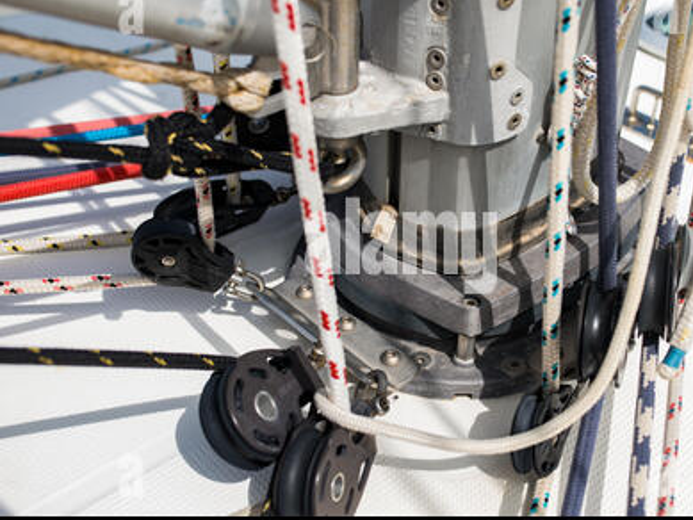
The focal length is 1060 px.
The black plastic sheave at (257, 406) nearer to the lens than the black pulley block at (221, 205)? Write 1 for yes and 0 for no.
Answer:
1
Estimate the distance between the camera and the surface at (433, 225). Round it.
Answer:
74 cm
How far does the camera sit from the metal bracket at (378, 105)? Round it.
Answer:
67 cm
Let me know the depth of the surface at (317, 47). Round it.
Answer:
64 cm
Range to the surface at (314, 48)? Round it.
Answer:
64 cm
depth of the surface at (284, 387)
Round it.
Answer:
67 cm
how far the black plastic sheave at (257, 406) from the surface at (317, 47)
Round it.
Answer:
22 cm
